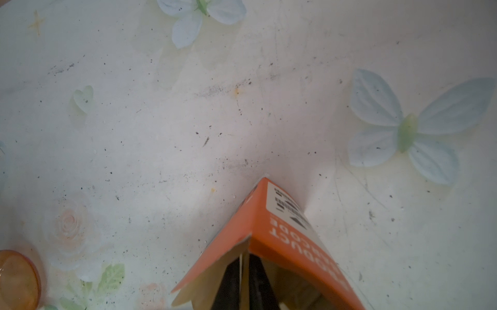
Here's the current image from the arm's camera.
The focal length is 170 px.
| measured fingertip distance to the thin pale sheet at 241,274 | 1.9 cm. |
